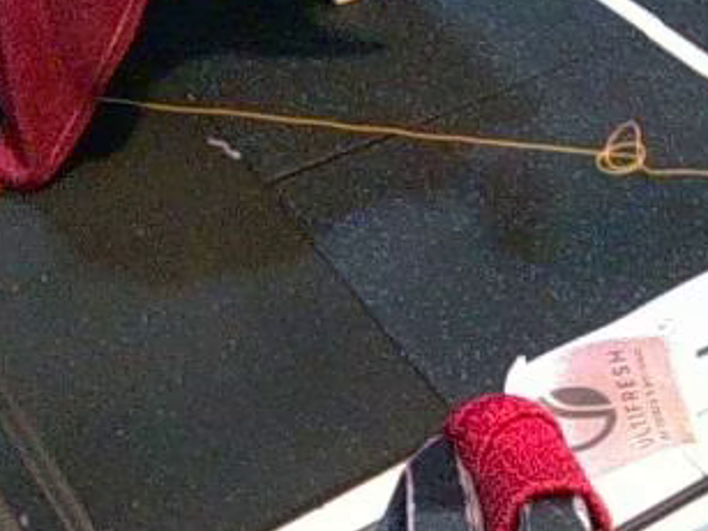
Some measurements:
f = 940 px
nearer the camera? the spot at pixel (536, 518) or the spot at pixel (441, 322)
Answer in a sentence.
It's the spot at pixel (536, 518).
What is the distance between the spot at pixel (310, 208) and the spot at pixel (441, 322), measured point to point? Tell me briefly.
~10 inches
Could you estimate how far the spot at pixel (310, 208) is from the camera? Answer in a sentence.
The spot at pixel (310, 208) sits about 48 inches away.
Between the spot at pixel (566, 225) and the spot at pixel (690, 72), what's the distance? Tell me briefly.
16 inches
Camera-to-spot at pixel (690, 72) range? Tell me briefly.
Approximately 55 inches.
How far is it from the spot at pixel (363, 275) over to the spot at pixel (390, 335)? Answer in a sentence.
They're about 4 inches apart.
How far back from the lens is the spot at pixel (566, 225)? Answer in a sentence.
The depth is 46 inches.
